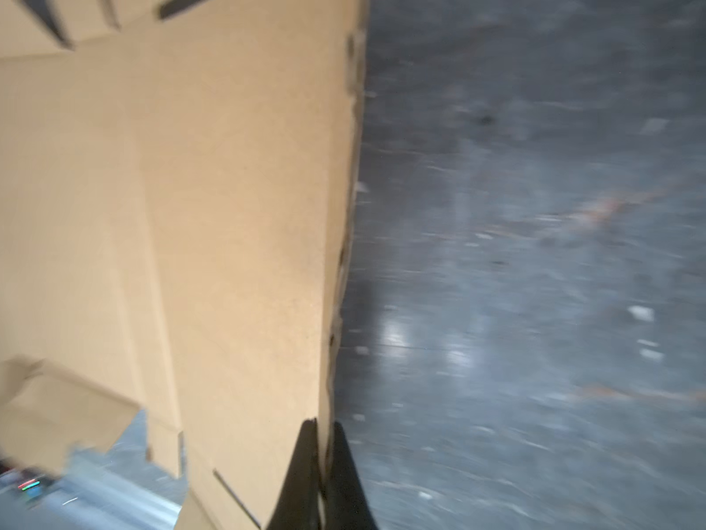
From the camera's point of view, is the spot at pixel column 413, row 20 more than 0.09 meters away? Answer: yes
nearer the camera? the spot at pixel column 129, row 316 or the spot at pixel column 614, row 326
Tell me briefly. Answer: The spot at pixel column 614, row 326 is closer to the camera.
Is the spot at pixel column 667, row 483 out past 0.095 meters from the camera? Answer: yes
